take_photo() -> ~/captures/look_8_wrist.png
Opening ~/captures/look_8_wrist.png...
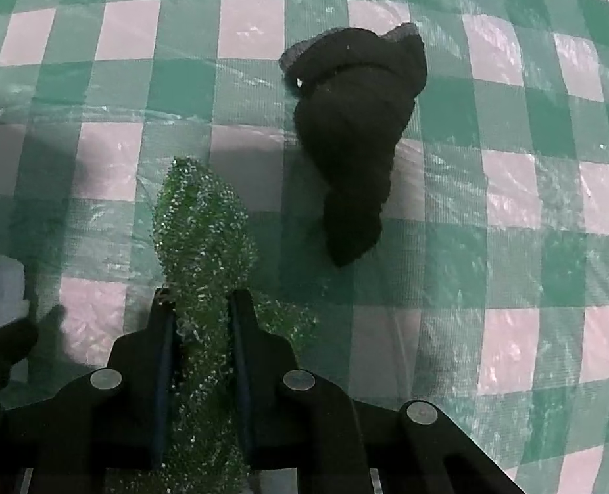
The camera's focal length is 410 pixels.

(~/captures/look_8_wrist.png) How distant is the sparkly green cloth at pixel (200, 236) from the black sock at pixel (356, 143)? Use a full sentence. The distance separating the black sock at pixel (356, 143) and the sparkly green cloth at pixel (200, 236) is roughly 5.8 cm.
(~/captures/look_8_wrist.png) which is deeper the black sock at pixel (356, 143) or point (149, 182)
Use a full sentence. From the camera's viewpoint, the farther of the black sock at pixel (356, 143) and point (149, 182) is point (149, 182).
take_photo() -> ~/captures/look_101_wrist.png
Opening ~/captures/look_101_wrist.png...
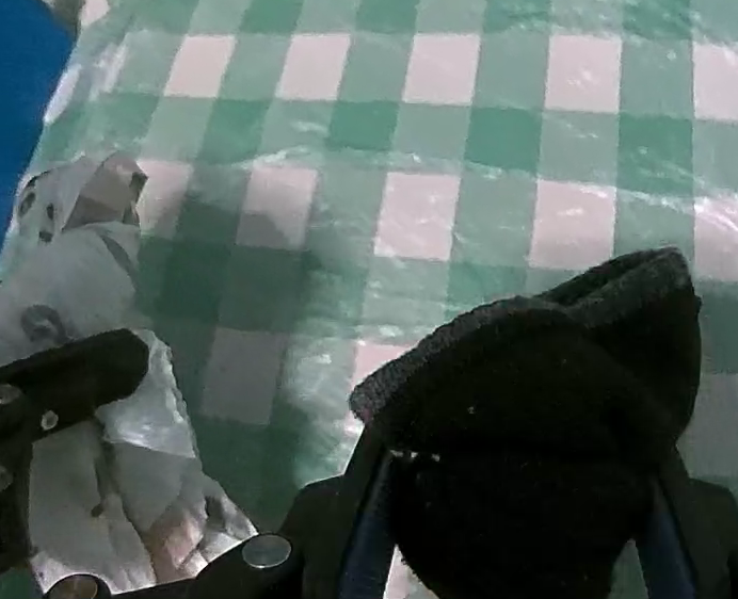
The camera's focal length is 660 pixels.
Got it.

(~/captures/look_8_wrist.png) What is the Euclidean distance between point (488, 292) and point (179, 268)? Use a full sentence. The segment joining point (488, 292) and point (179, 268) has a length of 12.5 cm.
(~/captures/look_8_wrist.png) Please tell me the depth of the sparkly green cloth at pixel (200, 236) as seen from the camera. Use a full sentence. The sparkly green cloth at pixel (200, 236) lies at roughly 11.9 cm from the camera.
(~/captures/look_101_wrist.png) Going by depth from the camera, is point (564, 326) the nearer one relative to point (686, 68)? yes
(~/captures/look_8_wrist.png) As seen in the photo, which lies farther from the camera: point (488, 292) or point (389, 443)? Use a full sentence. Out of point (488, 292) and point (389, 443), the one further from the camera is point (488, 292).
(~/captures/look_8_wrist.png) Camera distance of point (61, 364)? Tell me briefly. The camera is separated from point (61, 364) by 14.0 cm.
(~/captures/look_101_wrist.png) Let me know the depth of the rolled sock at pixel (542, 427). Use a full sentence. In camera coordinates, the rolled sock at pixel (542, 427) has a depth of 9.2 cm.
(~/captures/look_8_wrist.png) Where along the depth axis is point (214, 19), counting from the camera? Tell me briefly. The depth of point (214, 19) is 16.2 cm.
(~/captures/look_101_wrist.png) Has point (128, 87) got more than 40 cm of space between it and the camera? no
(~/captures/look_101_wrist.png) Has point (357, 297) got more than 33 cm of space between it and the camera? no
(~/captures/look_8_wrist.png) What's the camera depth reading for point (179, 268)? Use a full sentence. Judging by eye, point (179, 268) is 11.3 cm from the camera.
